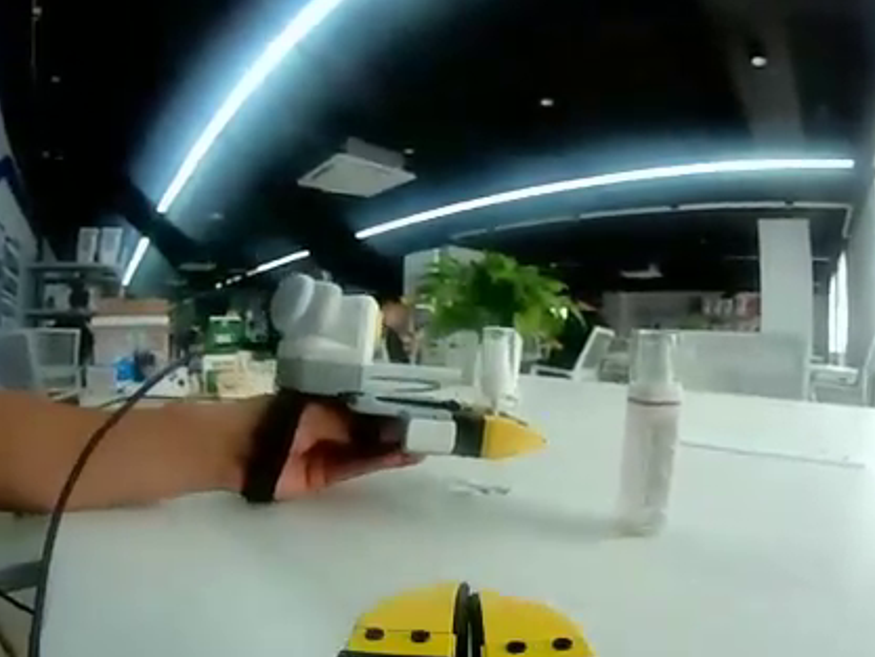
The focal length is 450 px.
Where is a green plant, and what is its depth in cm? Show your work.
Pixel: (481, 292)
Opposite edges: (418, 290), (573, 302)
Apparent span = √((573 − 418)² + (302 − 290)²) = 155 px
True span ≈ 35.6 cm
Distance = focal length × true span / apparent span = 450 × 35.6 / 155 = 103.4 cm
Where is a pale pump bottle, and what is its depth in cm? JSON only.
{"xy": [655, 391], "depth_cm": 24.4}
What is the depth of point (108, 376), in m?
0.69
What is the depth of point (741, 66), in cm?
201.6
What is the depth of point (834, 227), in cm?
422.5
